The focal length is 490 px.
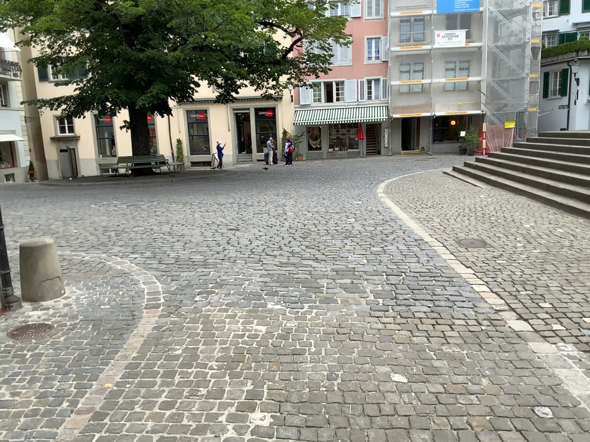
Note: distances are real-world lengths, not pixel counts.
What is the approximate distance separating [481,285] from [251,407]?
2.74 meters

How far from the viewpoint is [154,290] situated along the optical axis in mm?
4238

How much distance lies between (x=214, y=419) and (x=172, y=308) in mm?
1568

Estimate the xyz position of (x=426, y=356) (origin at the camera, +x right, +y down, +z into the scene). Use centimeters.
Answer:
(85, 84, 305)

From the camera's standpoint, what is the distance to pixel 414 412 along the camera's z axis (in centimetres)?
243

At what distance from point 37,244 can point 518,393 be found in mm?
3551

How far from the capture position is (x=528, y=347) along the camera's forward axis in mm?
3146

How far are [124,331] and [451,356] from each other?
2.18m

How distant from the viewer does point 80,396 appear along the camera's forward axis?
2566 millimetres

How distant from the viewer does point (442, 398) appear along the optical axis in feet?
8.39

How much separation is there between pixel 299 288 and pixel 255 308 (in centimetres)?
64

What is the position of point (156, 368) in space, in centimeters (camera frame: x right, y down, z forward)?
(-79, 87, 288)

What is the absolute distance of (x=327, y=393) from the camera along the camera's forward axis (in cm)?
262

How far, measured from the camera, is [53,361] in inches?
116

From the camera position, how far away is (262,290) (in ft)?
14.1

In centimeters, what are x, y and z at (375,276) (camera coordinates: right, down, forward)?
(83, 53, 473)

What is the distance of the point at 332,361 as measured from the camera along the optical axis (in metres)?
2.98
